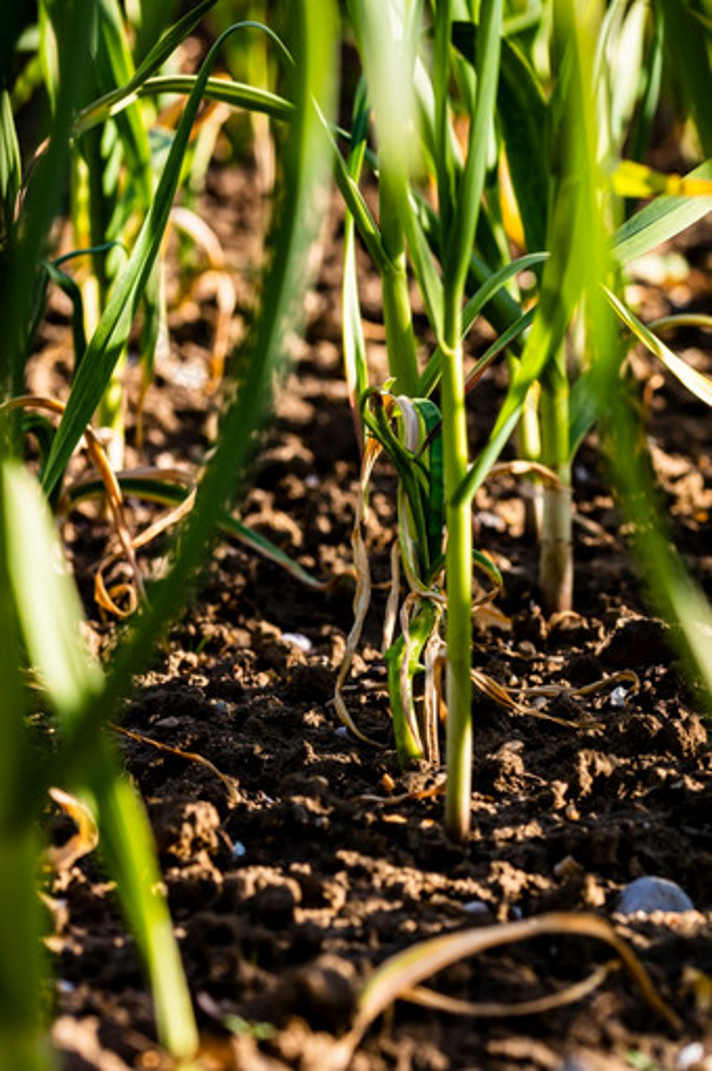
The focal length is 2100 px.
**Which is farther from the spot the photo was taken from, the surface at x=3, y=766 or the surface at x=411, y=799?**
the surface at x=411, y=799

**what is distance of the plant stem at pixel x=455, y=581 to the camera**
about 70.7 centimetres

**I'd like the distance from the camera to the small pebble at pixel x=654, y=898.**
about 72.1 centimetres

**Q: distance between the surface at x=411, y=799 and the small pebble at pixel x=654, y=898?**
about 10.4 centimetres

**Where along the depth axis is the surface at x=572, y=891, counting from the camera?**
about 71.8 centimetres

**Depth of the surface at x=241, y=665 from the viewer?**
about 91.4 centimetres

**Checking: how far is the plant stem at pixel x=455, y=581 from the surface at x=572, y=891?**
about 11.4 centimetres

